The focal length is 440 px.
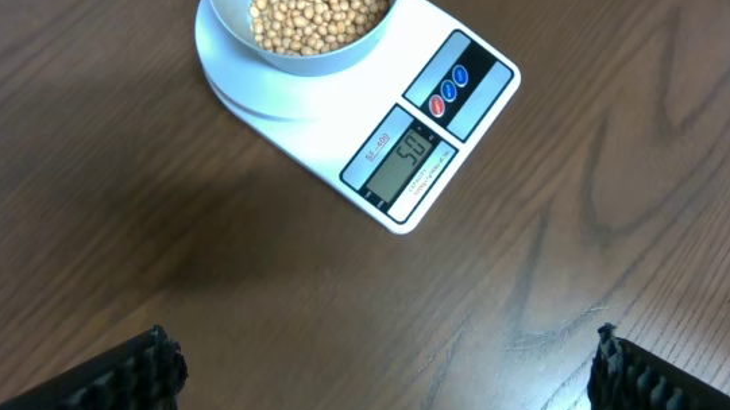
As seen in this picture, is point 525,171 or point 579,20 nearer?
point 525,171

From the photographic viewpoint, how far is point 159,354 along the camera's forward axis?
94mm

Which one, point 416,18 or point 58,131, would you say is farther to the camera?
point 58,131

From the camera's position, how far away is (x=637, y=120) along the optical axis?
1.041 feet

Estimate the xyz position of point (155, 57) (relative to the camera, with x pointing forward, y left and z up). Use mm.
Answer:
(348, 162, 115)

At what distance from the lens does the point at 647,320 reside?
0.947 ft

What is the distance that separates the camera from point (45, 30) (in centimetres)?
35.8

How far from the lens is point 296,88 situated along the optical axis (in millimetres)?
295

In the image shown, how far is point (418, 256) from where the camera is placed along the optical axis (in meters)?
0.306

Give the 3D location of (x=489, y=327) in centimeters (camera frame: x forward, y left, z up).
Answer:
(29.3, -8.5, -8.3)

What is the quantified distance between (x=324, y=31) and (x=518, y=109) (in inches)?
6.00

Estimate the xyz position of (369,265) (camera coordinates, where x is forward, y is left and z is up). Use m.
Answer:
(0.306, -0.003, -0.042)

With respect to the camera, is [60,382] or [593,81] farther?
[593,81]

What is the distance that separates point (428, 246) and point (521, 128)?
0.113 metres

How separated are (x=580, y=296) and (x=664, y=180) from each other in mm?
108

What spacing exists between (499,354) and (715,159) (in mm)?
217

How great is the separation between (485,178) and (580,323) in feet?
0.391

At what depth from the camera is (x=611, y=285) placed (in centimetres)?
29.4

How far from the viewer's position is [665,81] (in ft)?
1.058

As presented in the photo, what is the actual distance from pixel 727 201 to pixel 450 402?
24.7 cm

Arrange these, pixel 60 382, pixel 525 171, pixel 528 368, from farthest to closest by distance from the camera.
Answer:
pixel 525 171
pixel 528 368
pixel 60 382

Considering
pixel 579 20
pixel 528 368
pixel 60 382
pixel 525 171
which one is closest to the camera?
pixel 60 382

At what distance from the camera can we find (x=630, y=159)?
0.312 m
